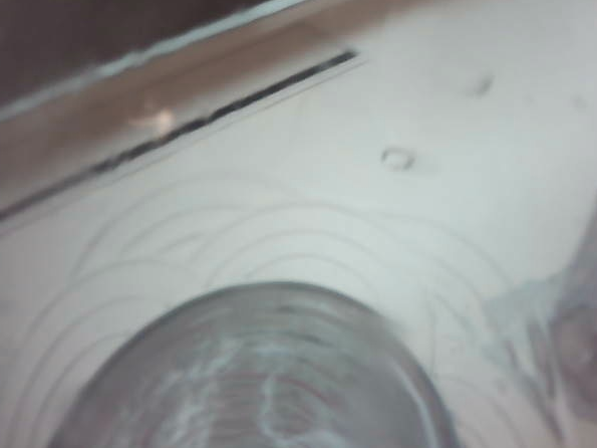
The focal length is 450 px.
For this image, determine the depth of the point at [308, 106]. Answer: 42 cm
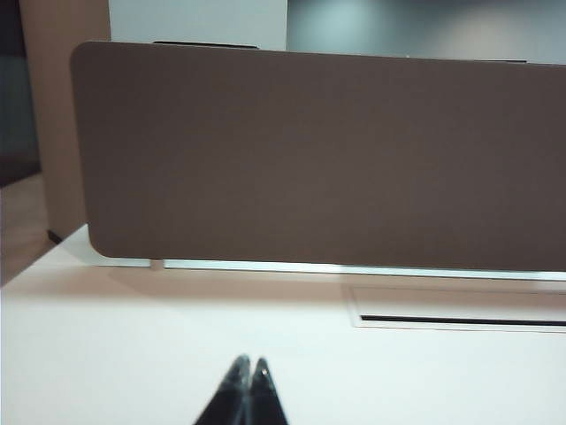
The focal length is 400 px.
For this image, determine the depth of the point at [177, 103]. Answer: 56 cm
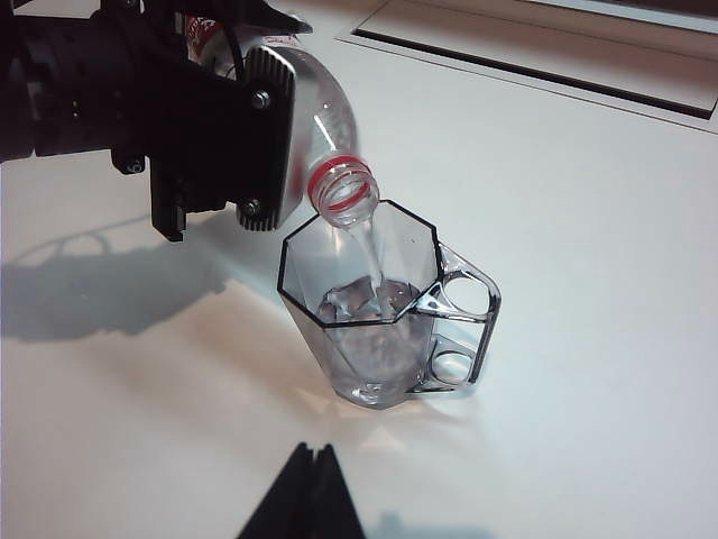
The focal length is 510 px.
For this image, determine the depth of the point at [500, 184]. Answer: 41 cm
